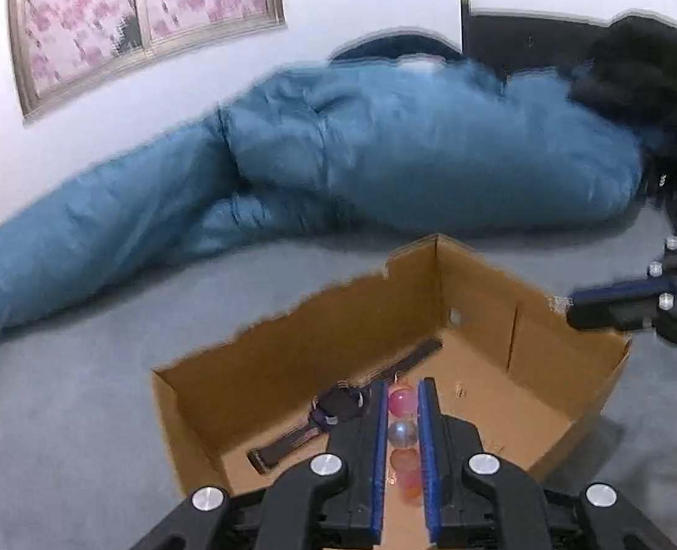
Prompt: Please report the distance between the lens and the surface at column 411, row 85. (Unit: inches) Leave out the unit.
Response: 20.1

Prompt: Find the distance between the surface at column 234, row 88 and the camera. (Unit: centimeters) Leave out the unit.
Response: 165.4

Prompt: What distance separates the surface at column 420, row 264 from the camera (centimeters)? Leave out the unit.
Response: 36.9

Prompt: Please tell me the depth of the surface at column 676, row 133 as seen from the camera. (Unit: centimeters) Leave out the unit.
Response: 48.5

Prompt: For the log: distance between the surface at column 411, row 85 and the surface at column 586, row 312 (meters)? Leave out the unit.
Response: 0.475

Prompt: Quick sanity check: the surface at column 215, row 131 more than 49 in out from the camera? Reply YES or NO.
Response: NO

